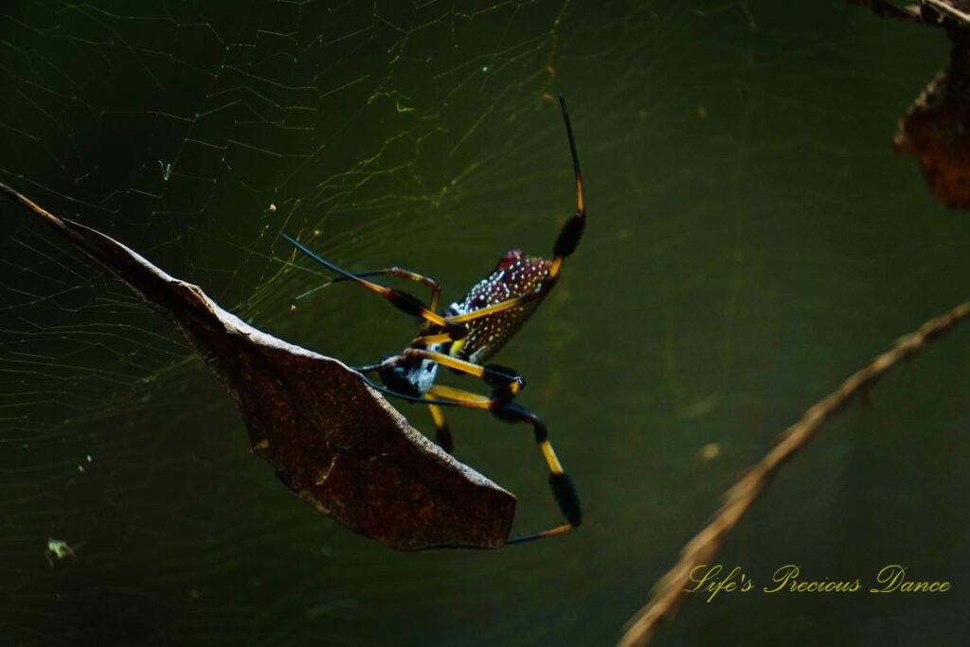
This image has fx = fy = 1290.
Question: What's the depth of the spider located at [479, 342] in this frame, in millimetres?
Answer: 220 millimetres

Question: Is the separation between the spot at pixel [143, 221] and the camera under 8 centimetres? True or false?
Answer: False

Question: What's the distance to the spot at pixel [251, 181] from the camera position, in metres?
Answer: 0.193 metres

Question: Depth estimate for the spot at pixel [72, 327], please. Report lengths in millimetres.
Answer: 191 millimetres

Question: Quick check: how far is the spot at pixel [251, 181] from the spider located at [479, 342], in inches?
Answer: 2.0 inches

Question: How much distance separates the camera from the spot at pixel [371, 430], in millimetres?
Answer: 162 millimetres

